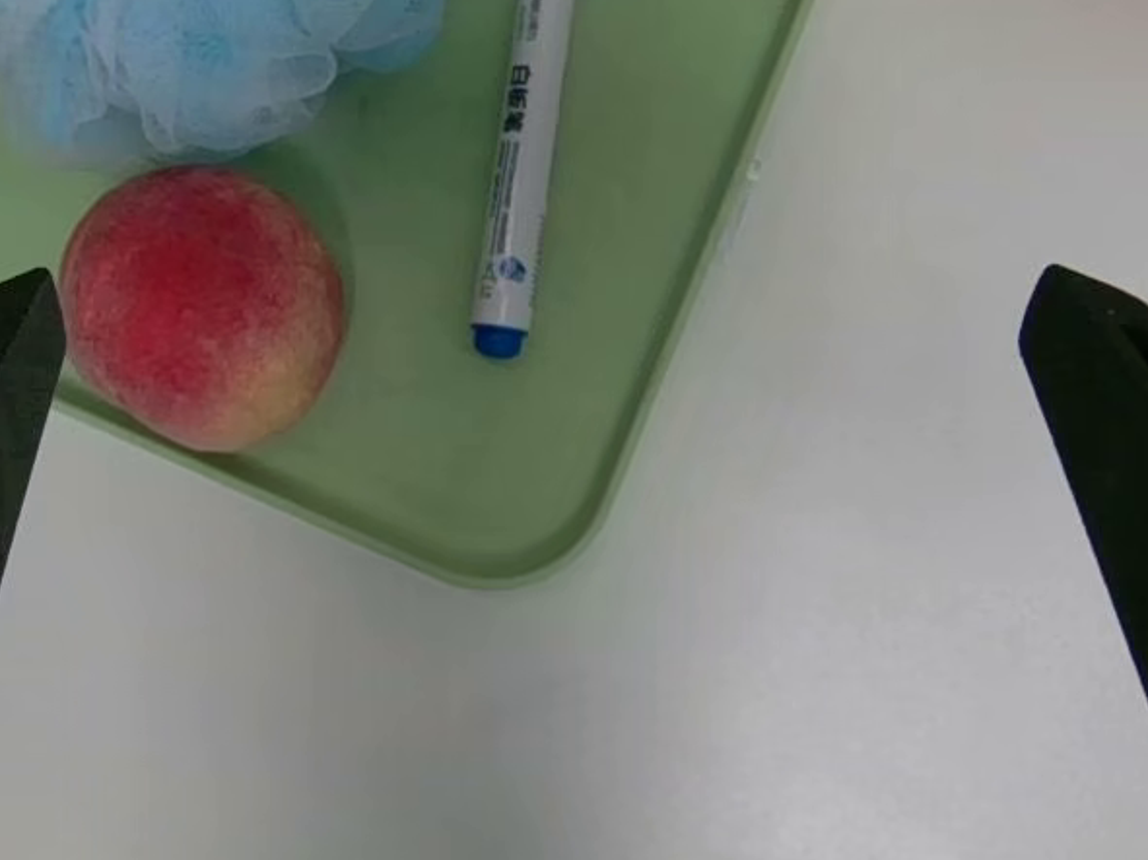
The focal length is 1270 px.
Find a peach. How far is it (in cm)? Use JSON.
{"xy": [199, 274], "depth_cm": 30.3}
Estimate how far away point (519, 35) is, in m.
0.346
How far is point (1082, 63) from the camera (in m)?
0.336
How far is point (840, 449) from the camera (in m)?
0.339
